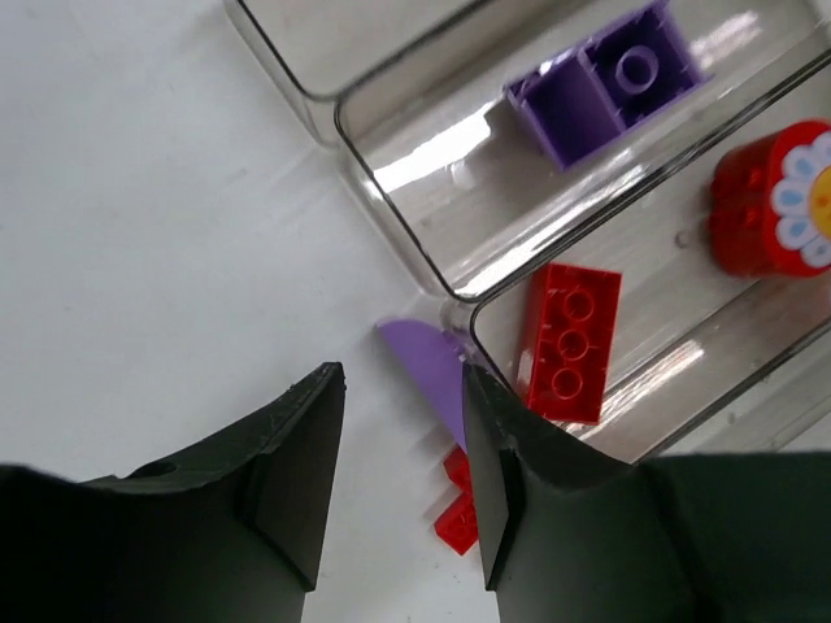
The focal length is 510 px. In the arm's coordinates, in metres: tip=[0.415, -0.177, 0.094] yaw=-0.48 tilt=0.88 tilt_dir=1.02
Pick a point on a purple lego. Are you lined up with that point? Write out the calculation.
Purple lego: at (601, 87)
Spot straight below the gripper: (393, 359)
Error right in the picture ≈ 0.066 m
Error up in the picture ≈ 0.091 m
Picture right, in the arm's axes = (cos(yaw), sin(yaw)) = (cos(-0.48), sin(-0.48)) = (0.887, -0.462)
Picture up, in the arm's axes = (-sin(yaw), cos(yaw)) = (0.462, 0.887)
Move = error right · picture right + error up · picture up = 0.066 · (0.887, -0.462) + 0.091 · (0.462, 0.887) = (0.101, 0.050) m
New position = tip + move = (0.415, -0.177) + (0.101, 0.050) = (0.516, -0.127) m
Length of the move = √(0.101² + 0.050²) = 0.113 m
Lined up (within 0.02 m)? 0.113 ≥ 0.02, so no
